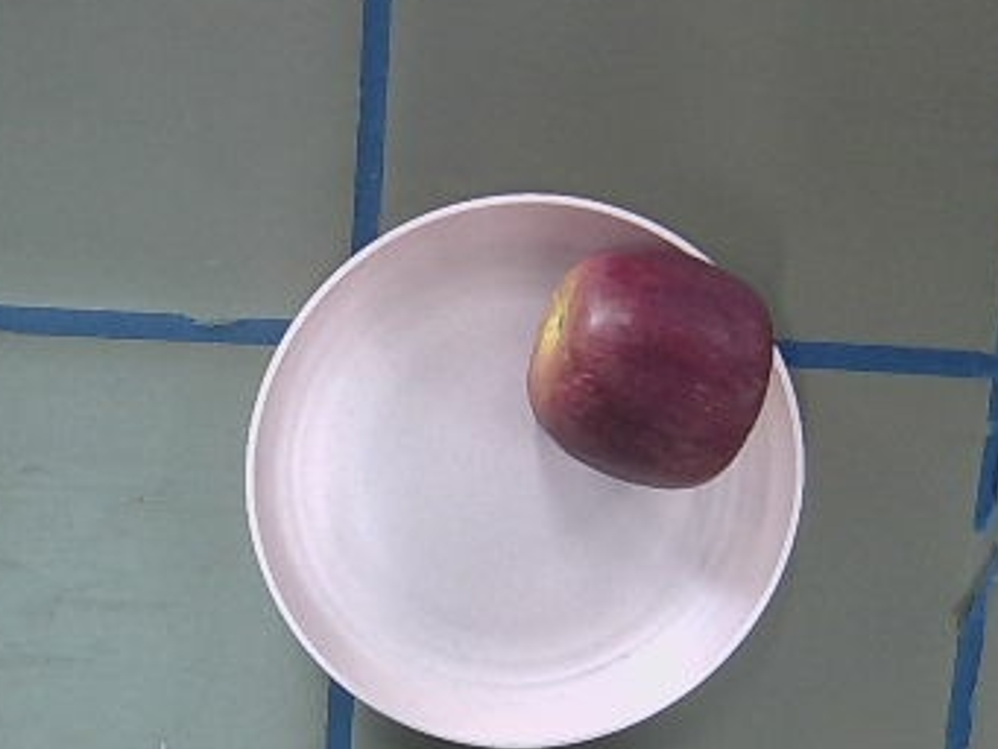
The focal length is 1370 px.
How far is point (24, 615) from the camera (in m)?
0.514
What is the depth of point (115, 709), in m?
0.521
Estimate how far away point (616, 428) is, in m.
0.436
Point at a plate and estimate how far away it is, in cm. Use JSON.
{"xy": [422, 571], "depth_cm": 50.9}
